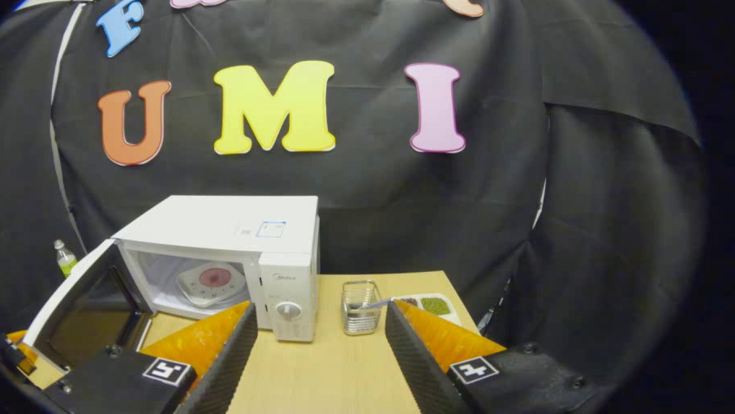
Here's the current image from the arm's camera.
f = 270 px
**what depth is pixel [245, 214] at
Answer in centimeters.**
~51.8 cm.

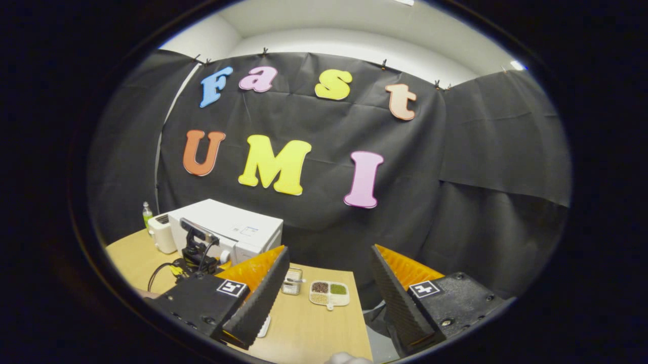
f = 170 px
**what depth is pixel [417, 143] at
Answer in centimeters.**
~74.7 cm.

